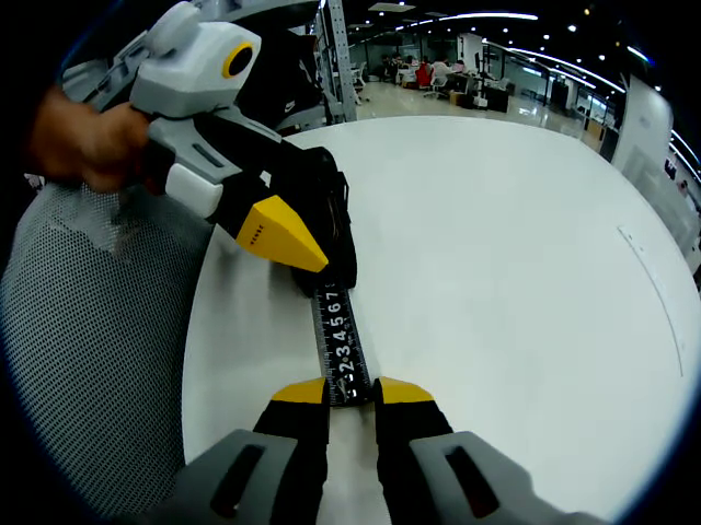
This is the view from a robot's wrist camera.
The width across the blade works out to 0.9 in.
